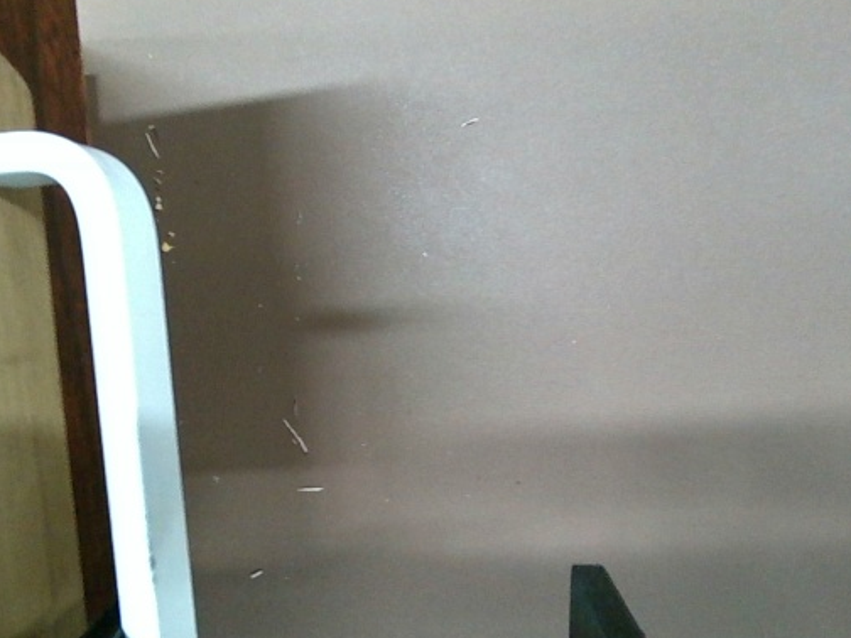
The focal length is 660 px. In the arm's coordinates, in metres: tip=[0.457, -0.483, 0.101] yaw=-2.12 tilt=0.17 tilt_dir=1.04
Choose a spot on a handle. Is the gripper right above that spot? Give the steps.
Handle: pixel (124, 287)
Going straight down, the gripper lands at: (441, 458)
Offset right in the picture ~ -0.031 m
Offset up in the picture ~ 0.075 m
Picture right, in the arm's axes = (cos(yaw), sin(yaw)) = (cos(-2.12), sin(-2.12)) = (-0.522, -0.853)
Picture up, in the arm's axes = (-sin(yaw), cos(yaw)) = (0.853, -0.522)
Move = offset right * picture right + offset up * picture up = -0.031 * (-0.522, -0.853) + 0.075 * (0.853, -0.522) = (0.080, -0.013) m
Target = tip + move = (0.457, -0.483) + (0.080, -0.013) = (0.537, -0.496) m
Distance to move = sqrt(0.080**2 + (-0.013)**2) = 0.081 m
Lined up (within 0.02 m)? 0.081 >= 0.02, so no
